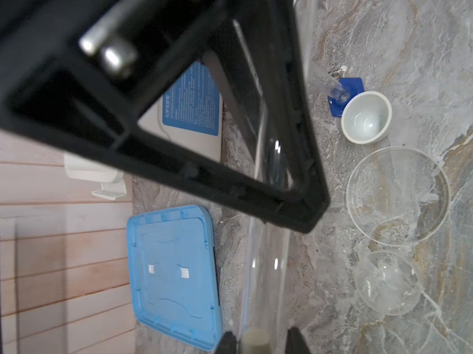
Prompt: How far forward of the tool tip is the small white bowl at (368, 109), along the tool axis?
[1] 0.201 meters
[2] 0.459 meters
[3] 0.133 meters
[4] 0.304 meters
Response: [1] 0.201 meters

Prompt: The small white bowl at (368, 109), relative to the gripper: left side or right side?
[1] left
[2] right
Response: [2] right

